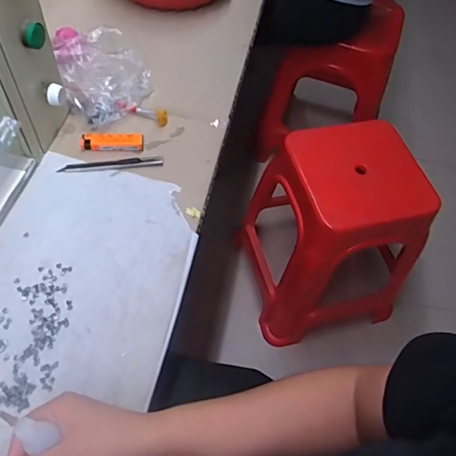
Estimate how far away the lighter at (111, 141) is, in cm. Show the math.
Opposite edges: (80, 141), (143, 142)
True span parallel to the image plane ≈ 8.5 cm
Apparent span = √((143 − 80)² + (142 − 141)²) = 63 px
Focal length ≈ 440 px
Depth = focal length × true span / apparent span = 440 × 8.5 / 63 = 59.4 cm
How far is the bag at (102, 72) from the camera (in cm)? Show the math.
Opposite edges: (58, 29), (120, 118)
True span parallel to the image plane ≈ 15.0 cm
Apparent span = √((120 − 58)² + (118 − 29)²) = 108 px
Depth = focal length × true span / apparent span = 440 × 15.0 / 108 = 61.1 cm
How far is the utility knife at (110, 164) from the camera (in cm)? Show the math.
Opposite edges: (57, 169), (163, 161)
True span parallel to the image plane ≈ 14.1 cm
Apparent span = √((163 − 57)² + (169 − 161)²) = 106 px
Depth = focal length × true span / apparent span = 440 × 14.1 / 106 = 58.5 cm
